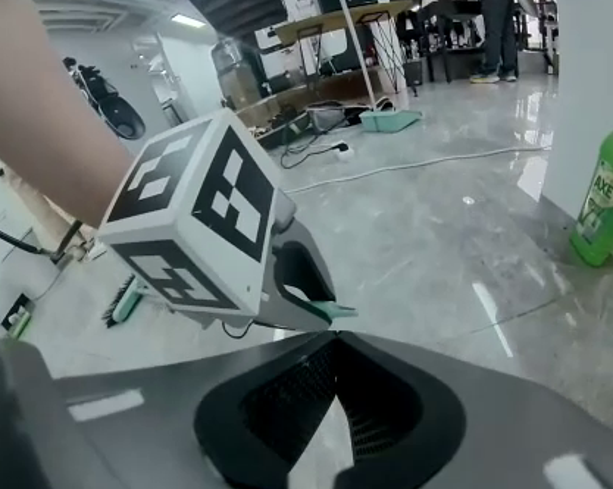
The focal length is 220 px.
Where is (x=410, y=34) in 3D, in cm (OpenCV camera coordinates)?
(119.9, -263.8, 189.0)

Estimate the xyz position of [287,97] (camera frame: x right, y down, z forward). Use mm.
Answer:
(-245, -1551, 2098)

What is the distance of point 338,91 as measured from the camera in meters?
2.013

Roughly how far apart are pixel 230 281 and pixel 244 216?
0.104ft

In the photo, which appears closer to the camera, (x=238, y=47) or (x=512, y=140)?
(x=512, y=140)

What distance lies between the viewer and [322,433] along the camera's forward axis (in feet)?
0.713

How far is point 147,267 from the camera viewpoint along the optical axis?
0.322 ft

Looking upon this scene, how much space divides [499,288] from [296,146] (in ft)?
3.553

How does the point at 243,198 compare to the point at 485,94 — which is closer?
the point at 243,198

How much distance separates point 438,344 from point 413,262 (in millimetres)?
143

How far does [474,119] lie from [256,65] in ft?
10.146

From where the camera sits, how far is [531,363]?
0.161m

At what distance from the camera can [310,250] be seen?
0.692 ft

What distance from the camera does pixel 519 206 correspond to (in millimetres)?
317

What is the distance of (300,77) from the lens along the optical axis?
2379mm

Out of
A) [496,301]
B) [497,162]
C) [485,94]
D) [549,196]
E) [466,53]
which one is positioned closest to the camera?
[496,301]

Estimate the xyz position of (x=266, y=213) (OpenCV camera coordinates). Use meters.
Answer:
(-0.023, -0.018, 0.128)

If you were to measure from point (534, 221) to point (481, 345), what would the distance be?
277 millimetres

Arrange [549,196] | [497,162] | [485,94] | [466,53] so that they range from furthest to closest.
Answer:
1. [466,53]
2. [485,94]
3. [497,162]
4. [549,196]

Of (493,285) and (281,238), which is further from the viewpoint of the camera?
(493,285)

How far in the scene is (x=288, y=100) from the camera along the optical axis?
83.42 inches

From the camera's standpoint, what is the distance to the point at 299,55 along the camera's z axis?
7.353 feet

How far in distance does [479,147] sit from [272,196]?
2.375 feet
